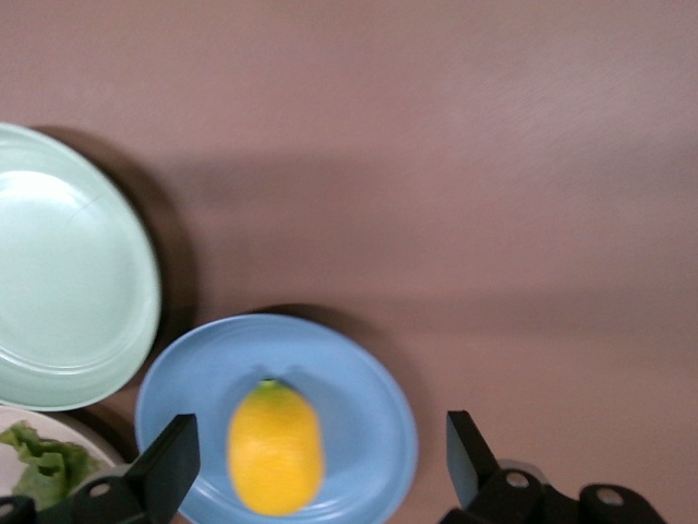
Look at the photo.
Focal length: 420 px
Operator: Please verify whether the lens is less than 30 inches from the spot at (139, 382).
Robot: yes
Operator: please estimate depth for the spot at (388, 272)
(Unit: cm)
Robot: approx. 28 centimetres
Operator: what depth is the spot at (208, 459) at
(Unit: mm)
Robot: approx. 322 millimetres
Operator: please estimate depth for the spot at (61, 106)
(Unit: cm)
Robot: approx. 27 centimetres
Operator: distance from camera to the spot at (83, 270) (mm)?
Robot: approx. 293 millimetres
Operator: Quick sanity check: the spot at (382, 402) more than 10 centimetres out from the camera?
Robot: yes
